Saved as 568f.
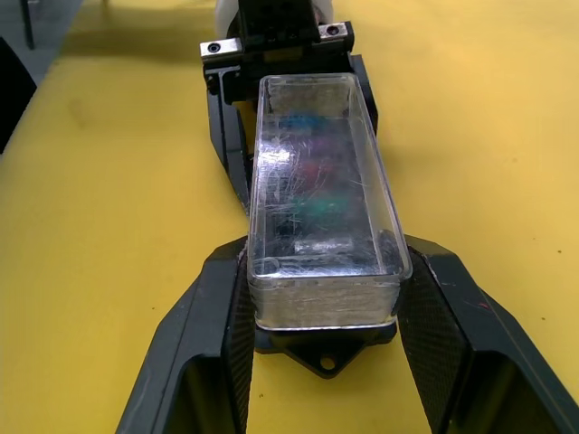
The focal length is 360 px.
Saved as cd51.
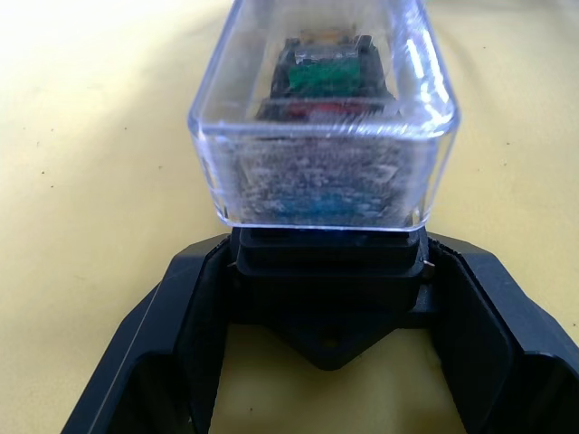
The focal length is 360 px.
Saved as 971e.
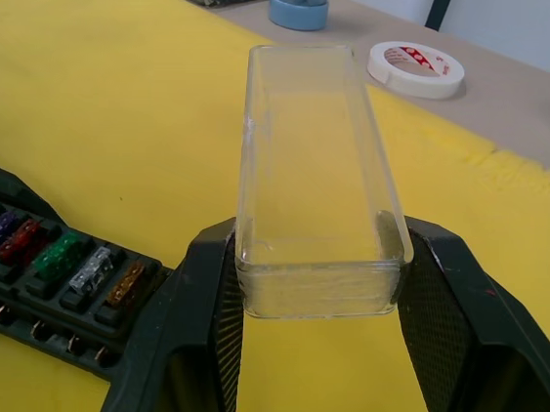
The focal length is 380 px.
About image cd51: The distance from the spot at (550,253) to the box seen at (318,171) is 8 cm.
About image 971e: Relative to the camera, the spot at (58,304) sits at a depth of 15 cm.
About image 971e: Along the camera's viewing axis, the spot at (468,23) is 84 cm out.
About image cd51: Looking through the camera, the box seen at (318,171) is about 6 cm away.
